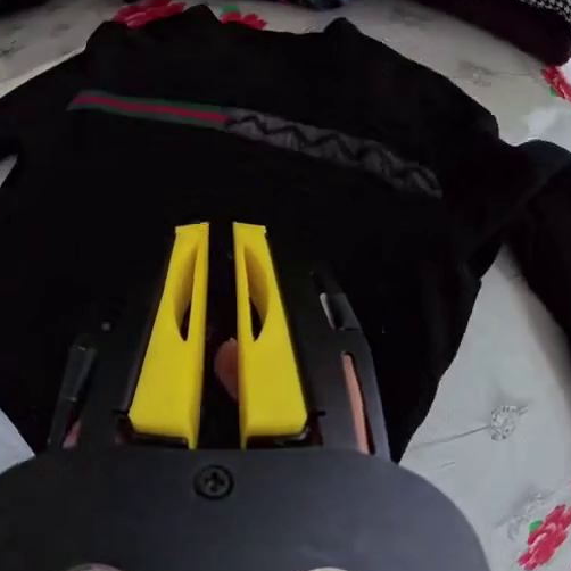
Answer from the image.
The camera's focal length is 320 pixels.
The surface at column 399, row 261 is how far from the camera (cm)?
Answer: 29.5 centimetres or so.
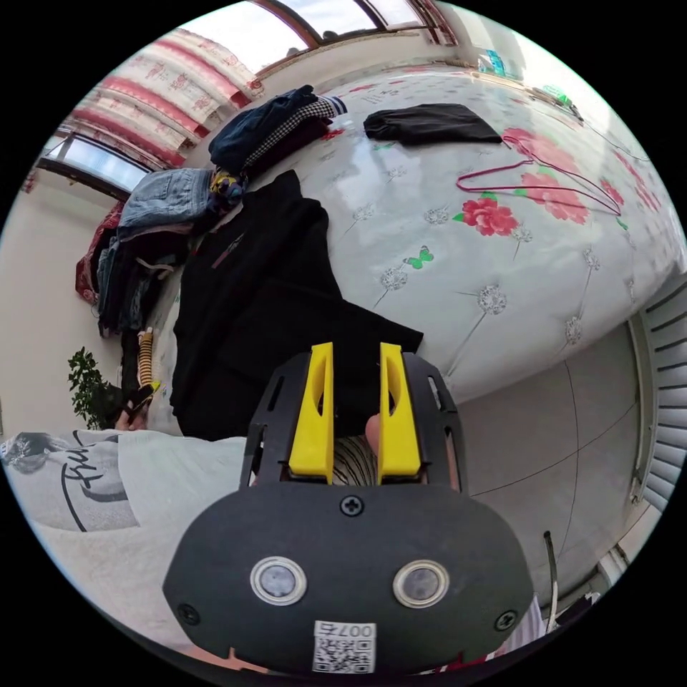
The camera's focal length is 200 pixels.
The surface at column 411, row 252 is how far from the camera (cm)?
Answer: 28.5 centimetres or so.
